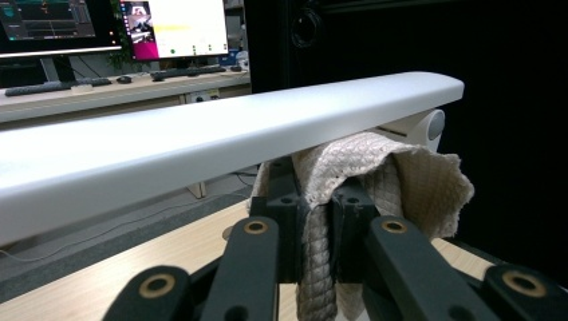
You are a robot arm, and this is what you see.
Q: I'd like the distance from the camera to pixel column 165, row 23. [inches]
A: Looks like 69.1 inches.
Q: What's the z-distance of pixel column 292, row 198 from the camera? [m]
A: Pixel column 292, row 198 sits about 0.080 metres away.
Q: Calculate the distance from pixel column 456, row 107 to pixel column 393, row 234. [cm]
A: About 115.6 centimetres, straight-line.
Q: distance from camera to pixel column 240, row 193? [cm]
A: Estimated at 194.3 centimetres.
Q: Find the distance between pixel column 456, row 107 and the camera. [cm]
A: 103.7 centimetres or so.
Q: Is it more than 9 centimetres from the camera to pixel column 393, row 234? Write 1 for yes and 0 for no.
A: 0
